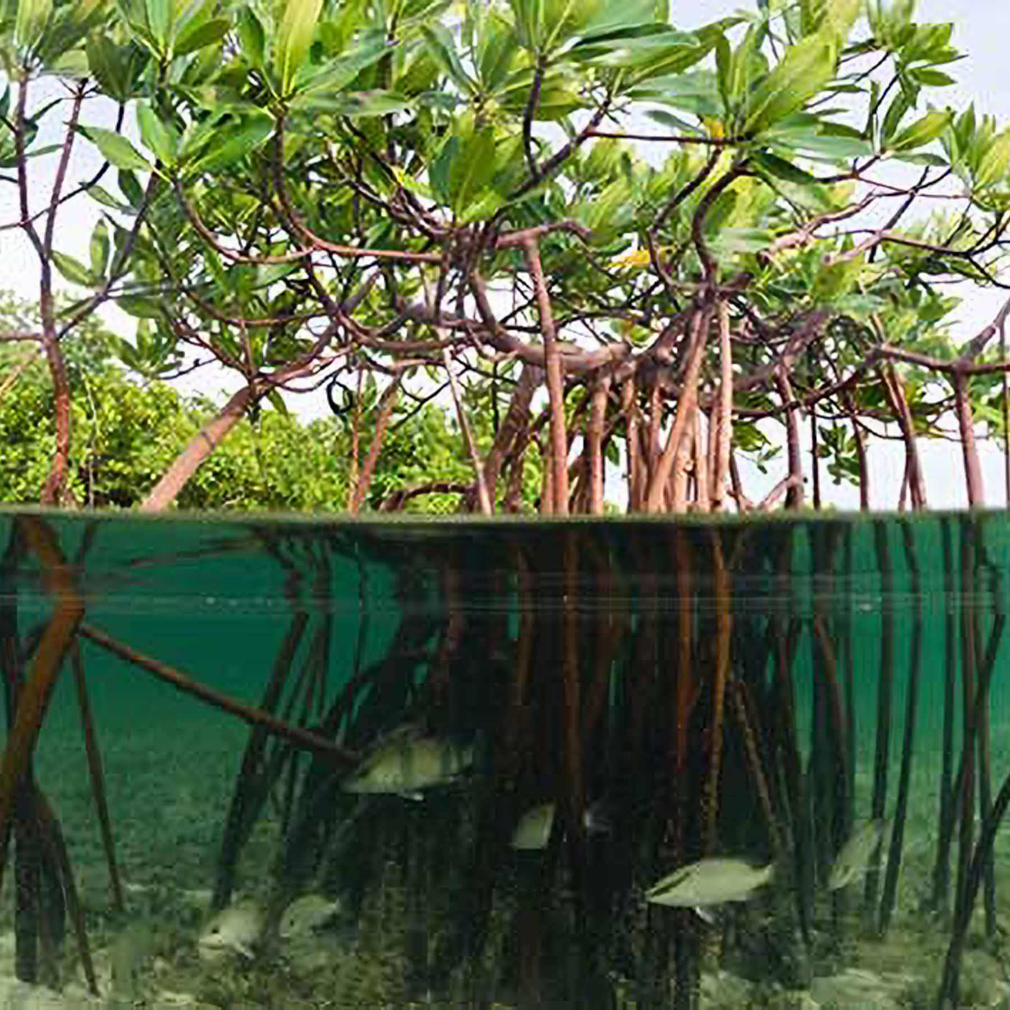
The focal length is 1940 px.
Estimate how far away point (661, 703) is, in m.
3.123
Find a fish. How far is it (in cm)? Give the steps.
Position in the image: (710, 884)
Endpoints: (646, 895), (774, 873)
Size in the image = √((774 − 646)² + (895 − 873)²) = 130 px
Real size ≈ 20.8 cm
Distance = focal length × real size / size in the image = 1940 × 20.8 / 130 = 310.4 cm
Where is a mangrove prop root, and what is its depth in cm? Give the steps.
Position in the image: (221, 700)
Endpoints: (82, 633), (358, 757)
Size in the image = √((358 − 82)² + (757 − 633)²) = 303 px
Real size ≈ 50.1 cm
Distance = focal length × real size / size in the image = 1940 × 50.1 / 303 = 320.8 cm
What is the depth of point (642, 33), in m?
2.421
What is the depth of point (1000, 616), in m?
3.502
